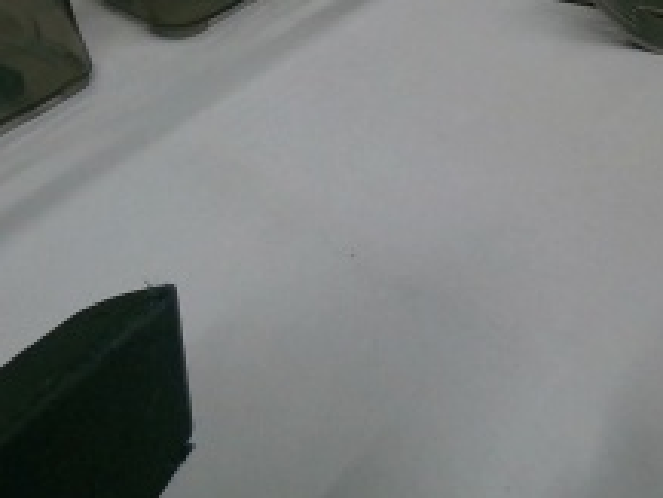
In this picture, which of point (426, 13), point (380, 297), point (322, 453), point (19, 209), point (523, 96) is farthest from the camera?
point (426, 13)

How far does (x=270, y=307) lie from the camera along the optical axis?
0.156m

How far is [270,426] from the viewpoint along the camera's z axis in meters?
0.137

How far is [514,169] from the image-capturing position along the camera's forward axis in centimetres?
18.3

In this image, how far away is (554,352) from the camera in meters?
0.144

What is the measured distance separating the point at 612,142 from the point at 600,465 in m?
0.104

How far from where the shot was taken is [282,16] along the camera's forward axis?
23.3cm

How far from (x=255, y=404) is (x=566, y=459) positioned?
0.213 feet

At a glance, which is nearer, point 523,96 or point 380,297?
point 380,297

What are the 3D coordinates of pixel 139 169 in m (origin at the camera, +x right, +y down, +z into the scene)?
(-0.049, -0.021, 0.187)

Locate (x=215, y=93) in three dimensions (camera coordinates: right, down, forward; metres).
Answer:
(-0.033, -0.046, 0.207)

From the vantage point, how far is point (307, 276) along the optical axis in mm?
161

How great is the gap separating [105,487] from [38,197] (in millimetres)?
126

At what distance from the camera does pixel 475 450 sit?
131 mm

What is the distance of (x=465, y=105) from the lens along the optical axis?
20.2 centimetres

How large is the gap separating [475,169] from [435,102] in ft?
0.102

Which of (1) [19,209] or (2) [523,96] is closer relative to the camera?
(1) [19,209]

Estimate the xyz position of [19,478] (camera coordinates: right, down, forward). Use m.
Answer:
(-0.025, 0.019, 0.059)

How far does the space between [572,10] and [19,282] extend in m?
0.200

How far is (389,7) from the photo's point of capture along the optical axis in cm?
23.8

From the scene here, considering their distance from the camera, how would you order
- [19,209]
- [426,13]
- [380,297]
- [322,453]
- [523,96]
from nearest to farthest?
[322,453] → [380,297] → [19,209] → [523,96] → [426,13]

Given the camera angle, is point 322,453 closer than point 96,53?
Yes
